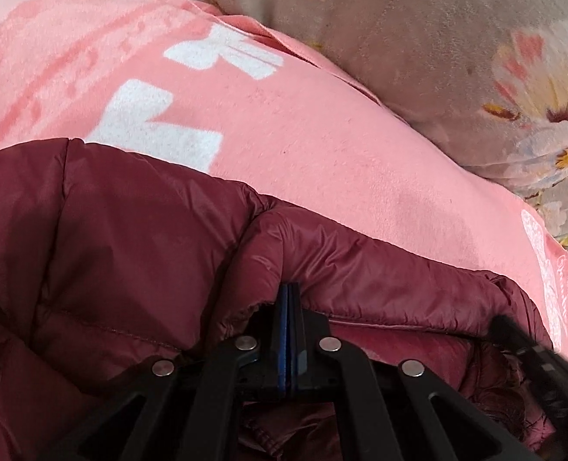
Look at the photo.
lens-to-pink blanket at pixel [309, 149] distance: 17.6 cm
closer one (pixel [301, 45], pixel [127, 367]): pixel [127, 367]
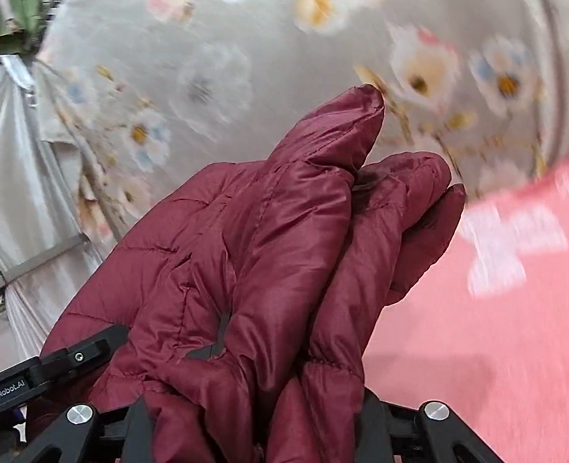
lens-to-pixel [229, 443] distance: 7.0 cm
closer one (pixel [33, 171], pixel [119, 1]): pixel [119, 1]
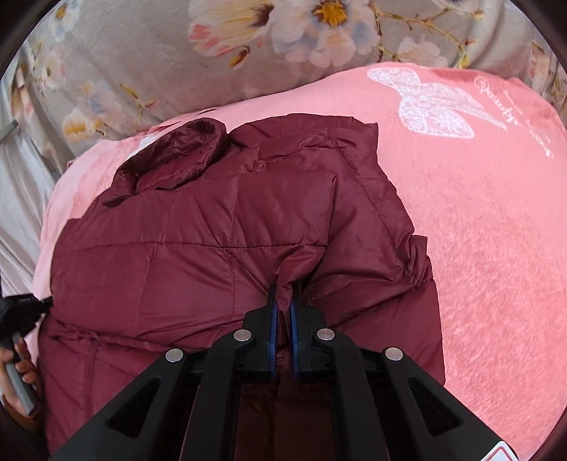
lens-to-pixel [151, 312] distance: 12.6 cm
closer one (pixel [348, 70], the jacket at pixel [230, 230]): the jacket at pixel [230, 230]
